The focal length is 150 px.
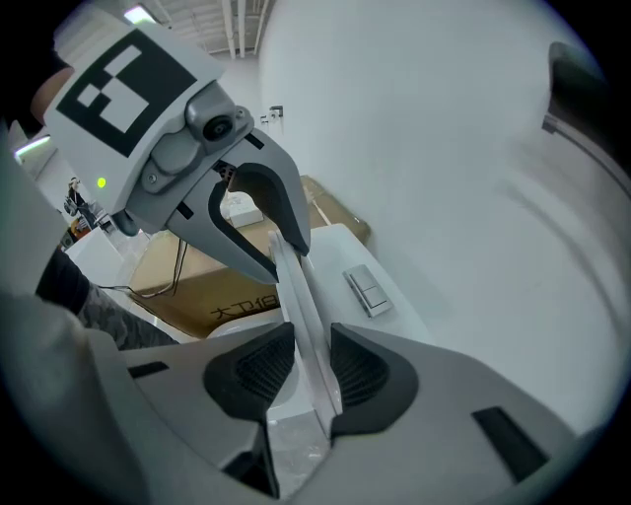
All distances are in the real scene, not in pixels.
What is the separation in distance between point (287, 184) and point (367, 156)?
1.277ft

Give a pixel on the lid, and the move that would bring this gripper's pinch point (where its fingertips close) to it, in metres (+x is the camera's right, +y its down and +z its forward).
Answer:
[301,307], offset (-0.004, -0.007, 0.012)

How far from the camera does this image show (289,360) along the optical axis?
9.6 centimetres

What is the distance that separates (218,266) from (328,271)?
30.4cm

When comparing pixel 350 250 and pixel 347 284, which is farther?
pixel 350 250

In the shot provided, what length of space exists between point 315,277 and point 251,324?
1.239ft

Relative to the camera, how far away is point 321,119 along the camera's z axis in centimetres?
53.1

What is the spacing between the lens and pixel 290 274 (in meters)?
0.13

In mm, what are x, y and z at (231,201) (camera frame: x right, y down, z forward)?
(-339, -206, 550)

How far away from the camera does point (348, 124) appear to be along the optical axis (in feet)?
1.30

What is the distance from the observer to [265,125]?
76.90 inches

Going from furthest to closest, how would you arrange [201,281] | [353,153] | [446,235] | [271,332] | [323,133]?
[323,133]
[353,153]
[201,281]
[446,235]
[271,332]

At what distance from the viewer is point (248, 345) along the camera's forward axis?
0.07 m

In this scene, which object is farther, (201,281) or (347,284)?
(201,281)

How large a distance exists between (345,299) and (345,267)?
6.1cm

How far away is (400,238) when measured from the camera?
1.167ft

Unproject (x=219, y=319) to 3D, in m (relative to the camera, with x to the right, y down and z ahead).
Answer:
(-0.380, 0.270, 0.512)

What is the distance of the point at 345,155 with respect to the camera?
1.552ft
